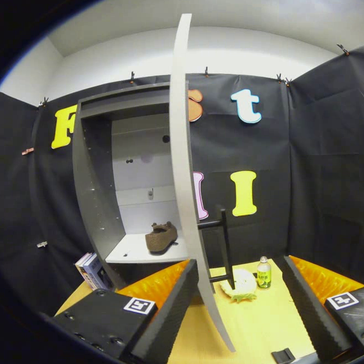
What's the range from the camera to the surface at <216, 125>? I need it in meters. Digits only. 1.047
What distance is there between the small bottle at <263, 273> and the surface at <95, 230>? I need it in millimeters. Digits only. 673
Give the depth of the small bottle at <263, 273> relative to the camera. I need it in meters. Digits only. 0.610
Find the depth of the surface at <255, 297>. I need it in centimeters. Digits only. 53.8
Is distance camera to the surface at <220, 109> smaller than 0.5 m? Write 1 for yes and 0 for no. 0
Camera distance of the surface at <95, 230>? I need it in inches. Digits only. 21.8
